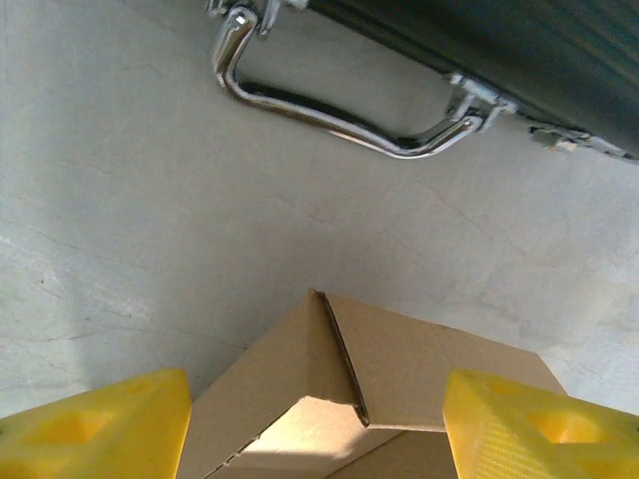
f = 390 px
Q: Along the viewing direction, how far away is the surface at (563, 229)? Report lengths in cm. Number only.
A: 25.0
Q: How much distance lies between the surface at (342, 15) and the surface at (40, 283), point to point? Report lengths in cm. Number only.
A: 15.1
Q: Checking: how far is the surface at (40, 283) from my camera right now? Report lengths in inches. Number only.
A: 6.1
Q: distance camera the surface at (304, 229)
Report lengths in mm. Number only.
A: 185
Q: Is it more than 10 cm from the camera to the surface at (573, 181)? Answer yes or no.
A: Yes
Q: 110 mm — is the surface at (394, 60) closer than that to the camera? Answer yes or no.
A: No
